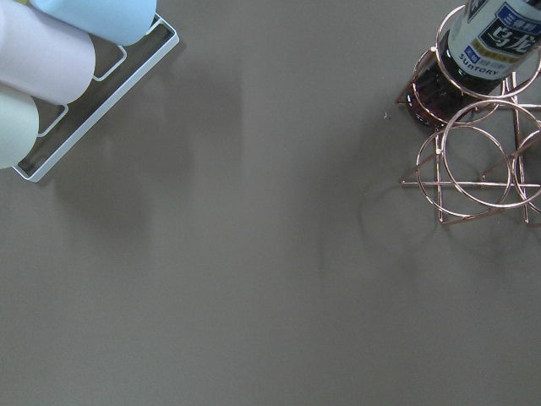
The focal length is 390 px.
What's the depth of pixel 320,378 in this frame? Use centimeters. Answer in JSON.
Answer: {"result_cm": 38.9}
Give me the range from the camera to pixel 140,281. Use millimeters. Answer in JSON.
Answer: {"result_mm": 408}
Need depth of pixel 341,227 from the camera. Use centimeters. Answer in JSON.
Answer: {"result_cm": 41.2}
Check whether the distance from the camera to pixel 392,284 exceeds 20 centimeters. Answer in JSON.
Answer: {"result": true}
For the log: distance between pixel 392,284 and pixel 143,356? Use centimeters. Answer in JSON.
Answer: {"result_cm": 26.3}
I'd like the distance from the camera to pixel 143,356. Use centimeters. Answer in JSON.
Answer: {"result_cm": 39.6}
